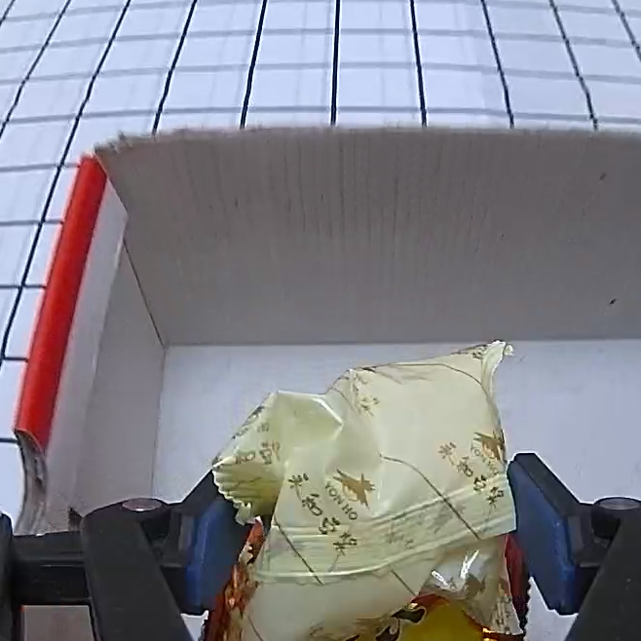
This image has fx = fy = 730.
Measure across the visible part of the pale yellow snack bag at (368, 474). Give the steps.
Real span ≈ 4.9 cm
Endpoints: (356, 369), (386, 617)
Span in the image = √((386 − 356)² + (617 − 369)²) = 250 px
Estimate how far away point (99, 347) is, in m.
0.204
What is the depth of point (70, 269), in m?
0.183
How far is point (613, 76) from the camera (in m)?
0.403
